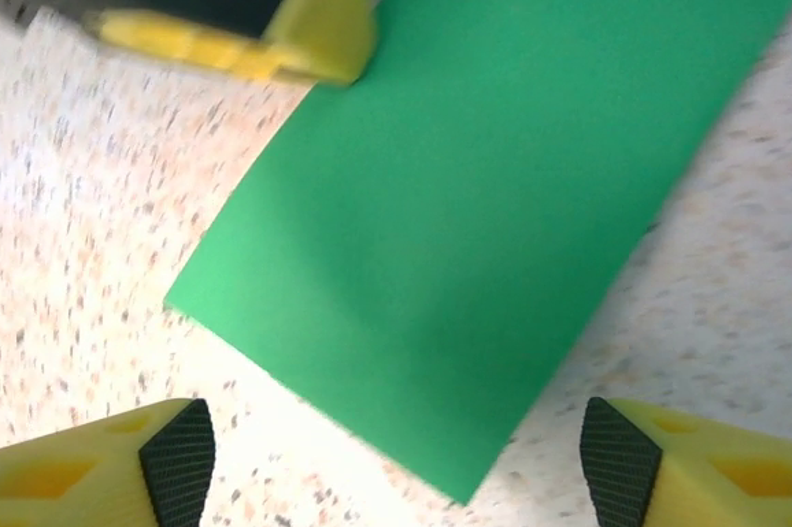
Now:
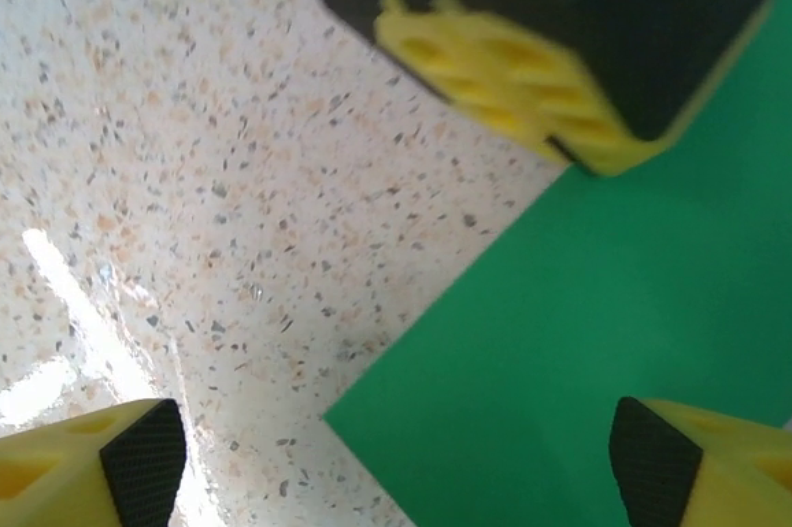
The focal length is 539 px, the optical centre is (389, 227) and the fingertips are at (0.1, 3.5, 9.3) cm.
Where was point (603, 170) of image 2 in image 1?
[340, 76]
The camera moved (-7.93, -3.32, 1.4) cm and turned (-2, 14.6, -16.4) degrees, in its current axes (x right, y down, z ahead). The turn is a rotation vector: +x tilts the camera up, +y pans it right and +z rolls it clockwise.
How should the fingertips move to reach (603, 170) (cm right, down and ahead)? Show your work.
In image 1: (340, 76)
Lens distortion: small
With the camera's turn undone = (340, 76) rotated by (2, -14.6, 16.4) degrees = (247, 20)
Shift in x = 247 − 603 = -356 px
Pixels from centre = 247 − 389 = -142 px
Depth = (focal length × move right − pixels from centre × move ahead) / shift = (539 × (-7.93) − (-142) × 1.4) / (-356) = (-4274.27 − (-198.8)) / (-356) = -4075.47 / (-356) = 11.4 cm
Right of the camera = (x − centre x) × depth / focal length = (603 − 389) × 11.4 / 539 = 4.5 cm
Down from the camera = (y − centre y) × depth / focal length = (170 − 227) × 11.4 / 539 = -1.2 cm
From the fingertips = (right, down, depth) − fingertips = (4.5, -1.2, 11.4) − (0.1, 3.5, 9.3) = (4.4, -4.7, 2.1) cm
Would closing now pinch that exact spot? no
